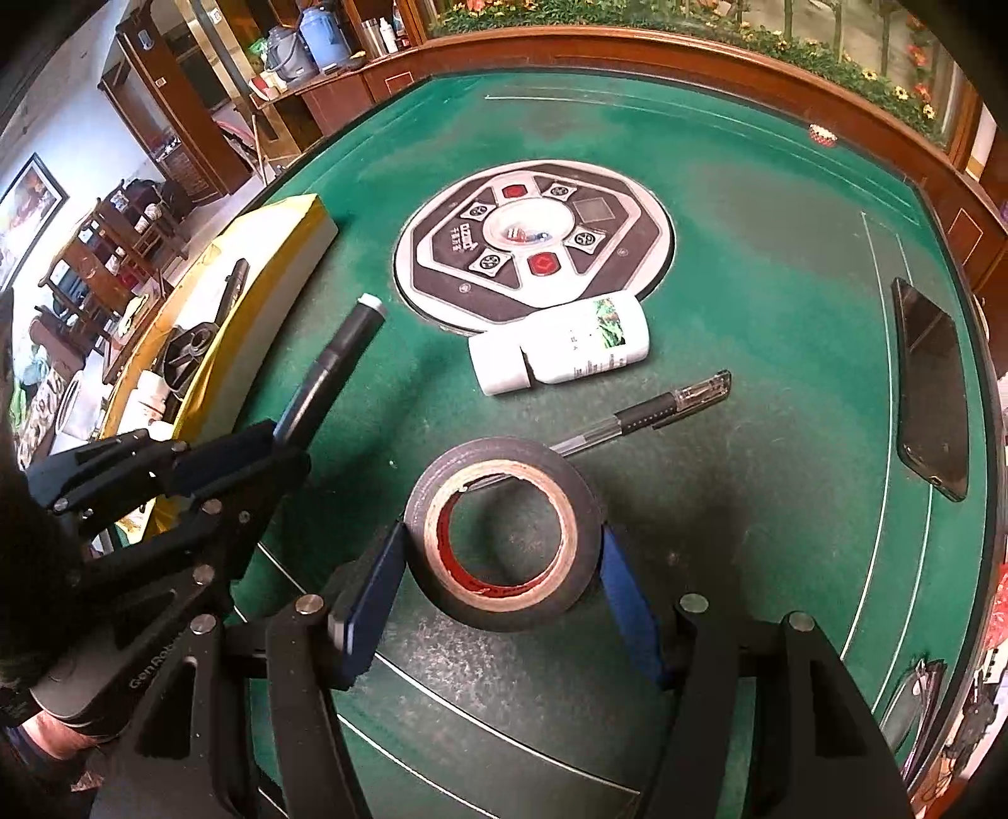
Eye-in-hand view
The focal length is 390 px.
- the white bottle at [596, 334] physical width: 3.3 cm
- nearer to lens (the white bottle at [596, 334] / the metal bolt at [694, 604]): The metal bolt
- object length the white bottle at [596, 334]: 7.8 cm
